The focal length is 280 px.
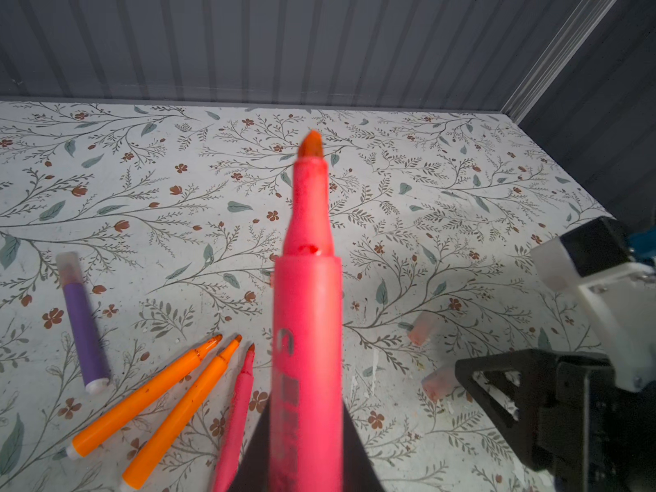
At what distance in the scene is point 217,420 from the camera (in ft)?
0.71

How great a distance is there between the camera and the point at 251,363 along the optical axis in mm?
239

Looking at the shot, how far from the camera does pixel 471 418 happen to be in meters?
0.27

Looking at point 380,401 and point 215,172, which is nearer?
point 380,401

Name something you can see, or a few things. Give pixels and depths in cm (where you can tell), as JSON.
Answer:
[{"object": "purple pen", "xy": [85, 324], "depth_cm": 22.0}, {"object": "pink-red pen", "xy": [307, 306]}]

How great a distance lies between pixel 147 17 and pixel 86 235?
1.032 feet

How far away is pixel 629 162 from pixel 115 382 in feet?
2.77

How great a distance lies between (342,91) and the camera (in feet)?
1.84

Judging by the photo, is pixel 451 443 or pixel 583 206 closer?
pixel 451 443

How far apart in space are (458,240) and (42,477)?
0.47m

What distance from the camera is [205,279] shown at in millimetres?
281

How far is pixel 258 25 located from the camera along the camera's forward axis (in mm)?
429

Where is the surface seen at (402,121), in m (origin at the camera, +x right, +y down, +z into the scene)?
(0.144, -0.230, 0.562)

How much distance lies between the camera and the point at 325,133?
482mm

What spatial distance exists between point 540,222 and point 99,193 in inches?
24.99

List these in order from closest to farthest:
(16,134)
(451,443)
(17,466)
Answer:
1. (17,466)
2. (451,443)
3. (16,134)

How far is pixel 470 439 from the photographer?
0.26 metres

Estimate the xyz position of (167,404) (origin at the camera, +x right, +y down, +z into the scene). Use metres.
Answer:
(-0.131, 0.120, 0.214)
